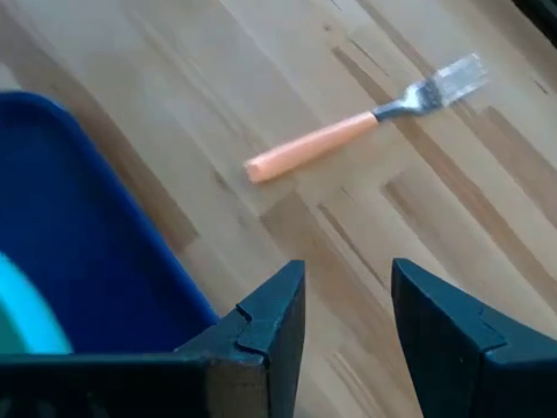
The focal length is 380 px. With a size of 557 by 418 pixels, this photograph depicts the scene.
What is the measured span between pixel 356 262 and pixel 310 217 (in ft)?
0.17

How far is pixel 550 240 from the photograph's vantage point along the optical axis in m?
0.27

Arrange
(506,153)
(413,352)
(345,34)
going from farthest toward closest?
1. (345,34)
2. (506,153)
3. (413,352)

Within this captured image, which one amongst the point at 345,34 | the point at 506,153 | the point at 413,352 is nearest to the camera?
the point at 413,352

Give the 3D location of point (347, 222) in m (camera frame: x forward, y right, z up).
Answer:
(0.300, 0.056, -0.011)

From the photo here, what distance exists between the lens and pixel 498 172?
28.4cm

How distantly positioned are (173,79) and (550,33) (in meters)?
0.31

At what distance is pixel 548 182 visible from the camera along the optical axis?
27.7cm

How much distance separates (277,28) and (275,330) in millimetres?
308

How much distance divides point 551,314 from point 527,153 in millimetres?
127

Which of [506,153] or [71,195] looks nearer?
[506,153]

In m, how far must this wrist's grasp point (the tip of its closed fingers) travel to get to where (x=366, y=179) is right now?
0.20

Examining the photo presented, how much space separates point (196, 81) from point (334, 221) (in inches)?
6.53

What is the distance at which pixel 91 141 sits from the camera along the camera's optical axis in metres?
0.32

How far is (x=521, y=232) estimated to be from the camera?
27.8cm

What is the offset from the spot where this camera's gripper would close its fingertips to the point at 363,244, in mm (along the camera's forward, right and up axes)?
(189, 47, -9)

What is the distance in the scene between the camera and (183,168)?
0.32m

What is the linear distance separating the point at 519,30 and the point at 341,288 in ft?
0.84

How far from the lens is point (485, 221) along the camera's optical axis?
0.28 meters

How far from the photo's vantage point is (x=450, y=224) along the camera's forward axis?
11.30 inches

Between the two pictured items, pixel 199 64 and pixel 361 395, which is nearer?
pixel 361 395

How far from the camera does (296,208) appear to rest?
1.006 ft

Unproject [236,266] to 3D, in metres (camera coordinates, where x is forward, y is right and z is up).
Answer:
(0.311, -0.033, -0.047)

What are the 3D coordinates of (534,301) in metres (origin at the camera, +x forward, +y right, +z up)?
(0.273, 0.199, -0.072)

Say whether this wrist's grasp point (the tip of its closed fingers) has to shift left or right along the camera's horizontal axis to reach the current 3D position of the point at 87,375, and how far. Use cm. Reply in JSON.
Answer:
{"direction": "left", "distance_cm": 3.9}

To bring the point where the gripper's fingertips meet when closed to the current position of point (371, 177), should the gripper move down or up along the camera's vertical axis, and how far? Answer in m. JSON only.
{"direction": "up", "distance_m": 0.045}
